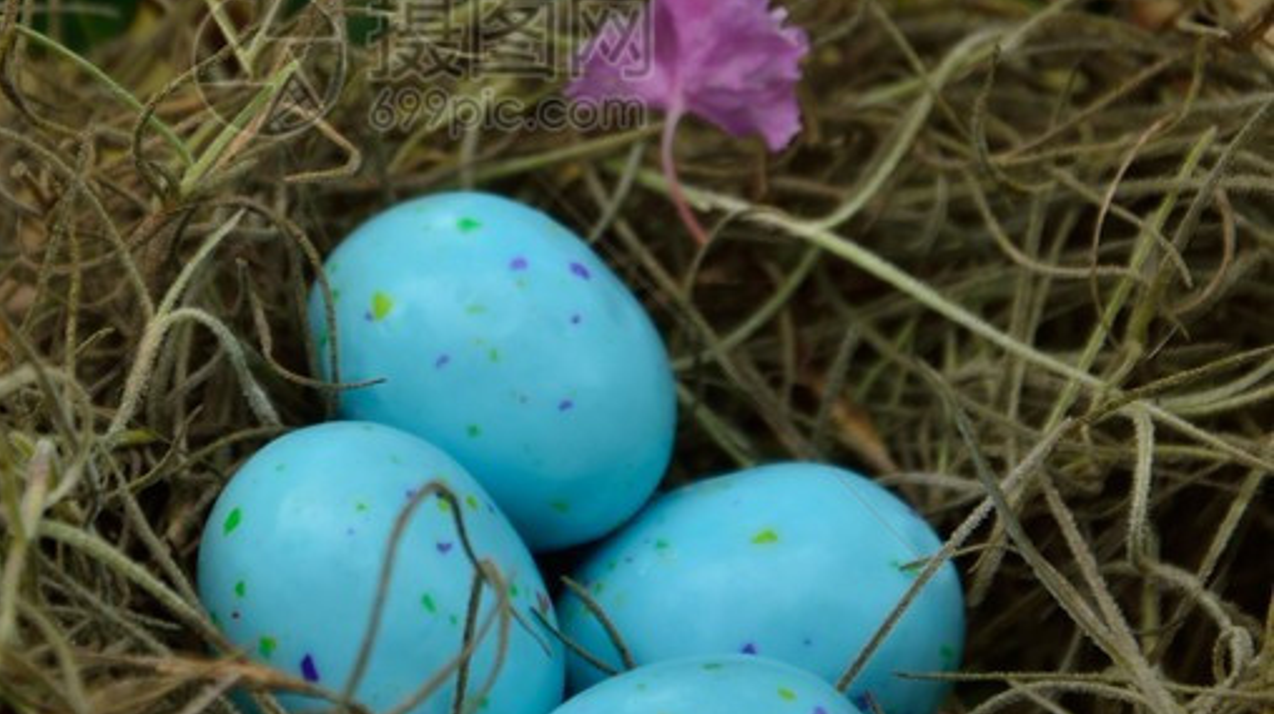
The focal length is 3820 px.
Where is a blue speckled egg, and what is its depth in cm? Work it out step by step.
Position in the image: (776, 587)
Opposite edges: (575, 572), (961, 602)
Apparent size = √((961 − 575)² + (602 − 572)²) = 387 px
Physical size ≈ 2.7 cm
Depth = focal length × physical size ÷ apparent size = 3820 × 2.7 ÷ 387 = 26.7 cm
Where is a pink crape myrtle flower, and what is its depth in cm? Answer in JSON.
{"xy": [700, 46], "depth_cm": 28.3}
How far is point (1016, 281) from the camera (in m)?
0.290
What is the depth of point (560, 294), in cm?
27.2
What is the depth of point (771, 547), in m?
0.266
